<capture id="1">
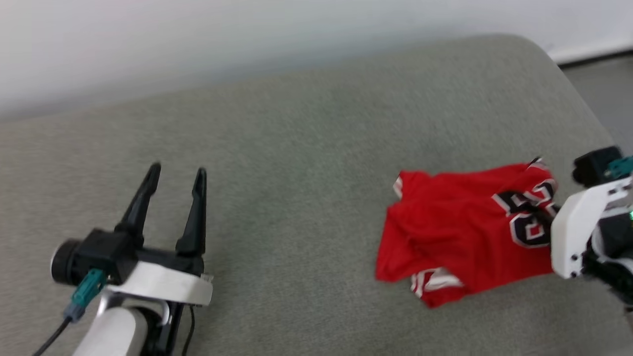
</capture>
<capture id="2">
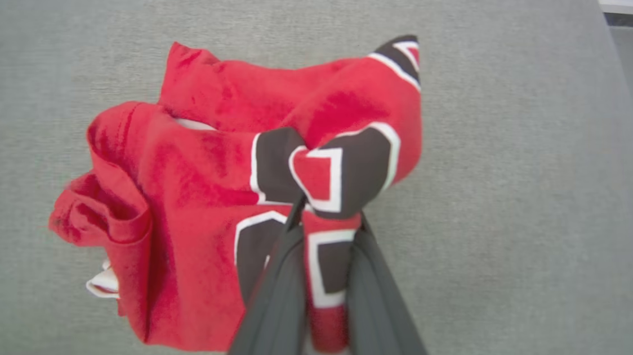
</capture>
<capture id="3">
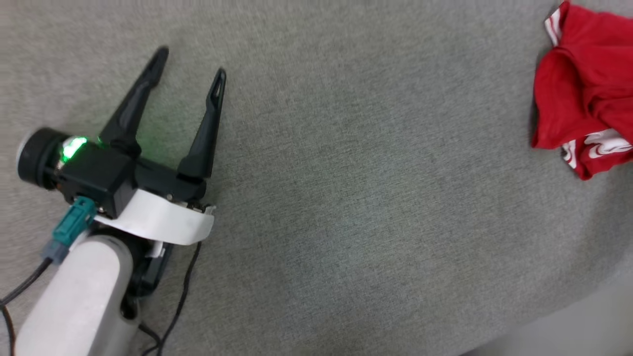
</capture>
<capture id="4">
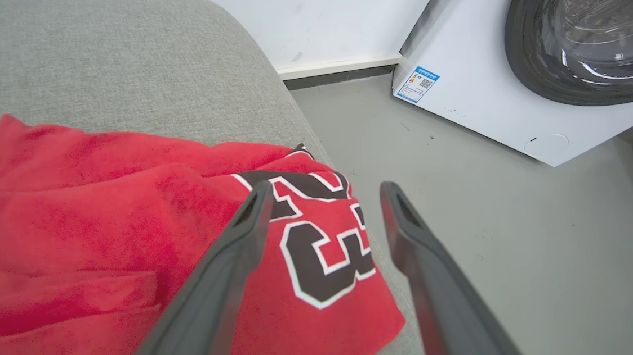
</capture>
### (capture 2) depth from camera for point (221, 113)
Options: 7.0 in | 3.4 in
7.0 in

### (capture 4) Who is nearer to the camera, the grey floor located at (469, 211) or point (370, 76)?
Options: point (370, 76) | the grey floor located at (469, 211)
the grey floor located at (469, 211)

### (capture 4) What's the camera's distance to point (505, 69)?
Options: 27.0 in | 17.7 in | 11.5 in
27.0 in

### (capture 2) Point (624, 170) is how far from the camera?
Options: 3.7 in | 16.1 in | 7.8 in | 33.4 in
7.8 in

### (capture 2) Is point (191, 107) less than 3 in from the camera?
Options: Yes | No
No

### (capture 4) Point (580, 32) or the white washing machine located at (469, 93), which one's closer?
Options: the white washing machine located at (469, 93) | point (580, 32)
point (580, 32)

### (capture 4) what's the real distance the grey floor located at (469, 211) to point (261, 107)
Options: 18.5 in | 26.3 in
26.3 in

